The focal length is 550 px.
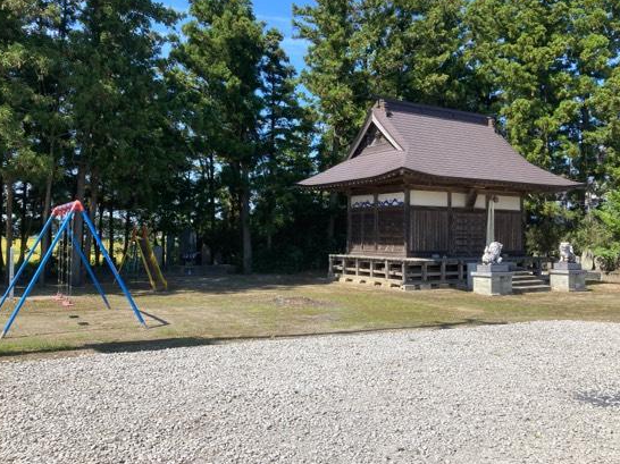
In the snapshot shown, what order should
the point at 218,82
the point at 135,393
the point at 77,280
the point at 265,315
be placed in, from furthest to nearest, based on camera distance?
the point at 218,82 > the point at 77,280 > the point at 265,315 > the point at 135,393

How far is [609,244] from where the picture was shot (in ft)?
65.7

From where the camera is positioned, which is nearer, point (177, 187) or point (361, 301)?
point (361, 301)

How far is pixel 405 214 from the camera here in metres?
16.4

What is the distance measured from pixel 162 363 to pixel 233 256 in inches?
700

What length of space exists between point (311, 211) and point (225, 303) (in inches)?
455

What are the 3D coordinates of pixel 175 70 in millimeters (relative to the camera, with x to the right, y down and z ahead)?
(-4988, -5979, 20411)

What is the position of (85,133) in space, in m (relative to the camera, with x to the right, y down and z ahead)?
(-6.32, -2.79, 15.57)

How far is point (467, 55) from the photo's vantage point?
23222 millimetres

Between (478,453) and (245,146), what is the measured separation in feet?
58.6

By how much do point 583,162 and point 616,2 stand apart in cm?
656

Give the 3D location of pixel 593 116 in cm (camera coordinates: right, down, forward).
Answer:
(1169, -478, 2270)

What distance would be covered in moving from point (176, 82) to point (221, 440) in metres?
16.8

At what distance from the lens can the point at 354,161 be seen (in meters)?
19.4

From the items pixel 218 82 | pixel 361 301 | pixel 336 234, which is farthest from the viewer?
pixel 336 234

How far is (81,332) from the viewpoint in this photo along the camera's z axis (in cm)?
839

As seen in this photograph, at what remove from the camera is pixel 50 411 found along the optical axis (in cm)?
458

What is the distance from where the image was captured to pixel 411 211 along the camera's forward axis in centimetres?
1646

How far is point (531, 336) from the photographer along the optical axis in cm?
823

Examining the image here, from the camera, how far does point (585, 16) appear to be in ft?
72.8

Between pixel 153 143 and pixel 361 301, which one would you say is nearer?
pixel 361 301

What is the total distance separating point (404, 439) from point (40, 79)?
14.4 meters
